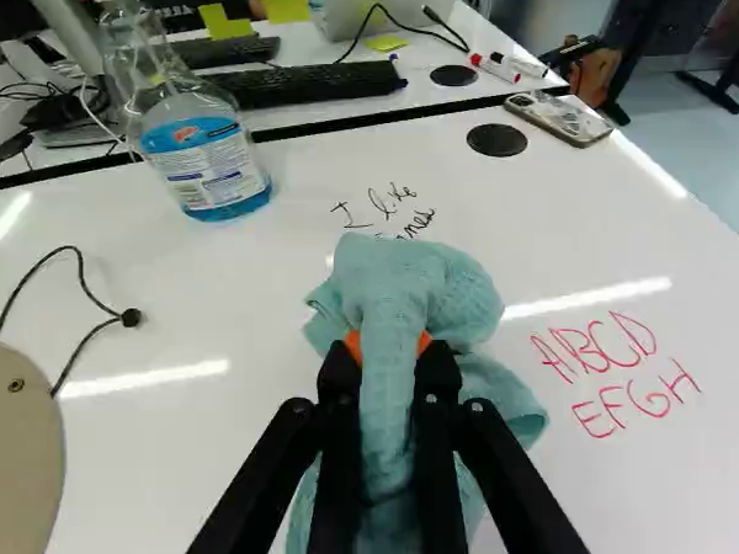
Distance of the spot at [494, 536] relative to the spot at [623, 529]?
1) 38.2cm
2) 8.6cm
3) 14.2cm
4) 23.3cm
2
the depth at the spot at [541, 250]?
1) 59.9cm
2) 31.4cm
2
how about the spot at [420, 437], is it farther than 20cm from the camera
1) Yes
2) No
2
